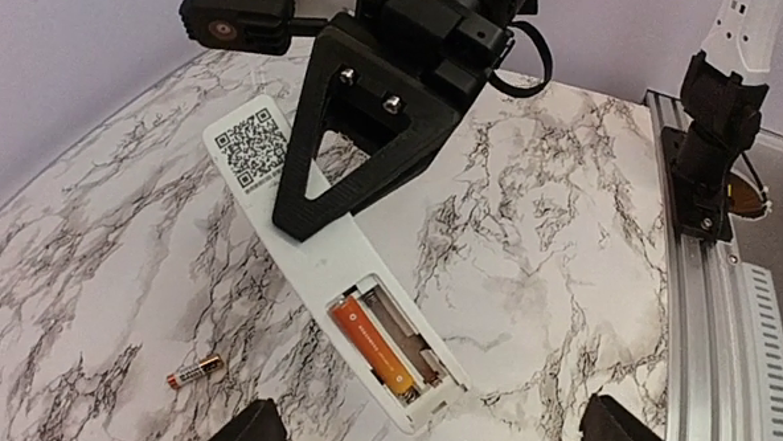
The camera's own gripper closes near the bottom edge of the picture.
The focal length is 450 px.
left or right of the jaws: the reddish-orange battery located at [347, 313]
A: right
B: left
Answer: B
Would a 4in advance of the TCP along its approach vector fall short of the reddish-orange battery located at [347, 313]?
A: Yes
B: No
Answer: B
